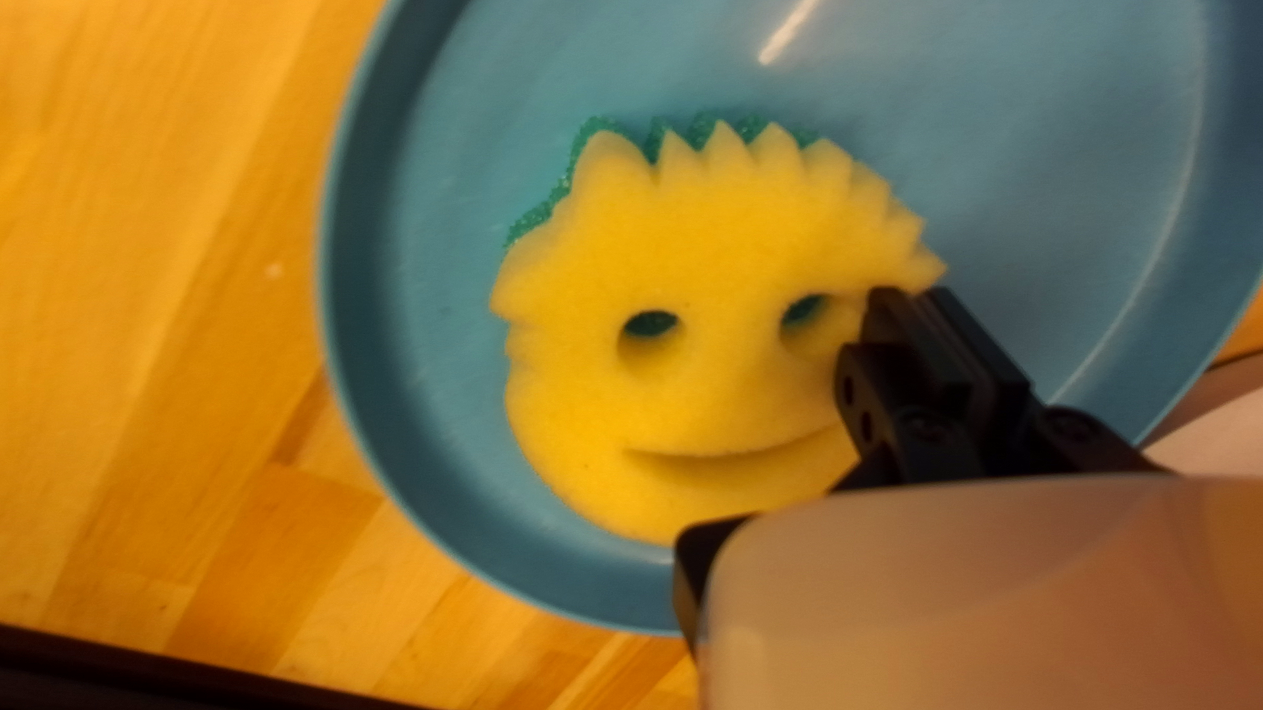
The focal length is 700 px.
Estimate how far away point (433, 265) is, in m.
0.172
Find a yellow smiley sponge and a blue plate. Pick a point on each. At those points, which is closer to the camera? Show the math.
Yellow smiley sponge: at (685, 250), depth ~ 14.1 cm
Blue plate: at (448, 394), depth ~ 19.2 cm
Depths: 14.1 < 19.2
Answer: yellow smiley sponge
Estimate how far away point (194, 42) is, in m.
0.141
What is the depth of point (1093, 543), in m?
0.071
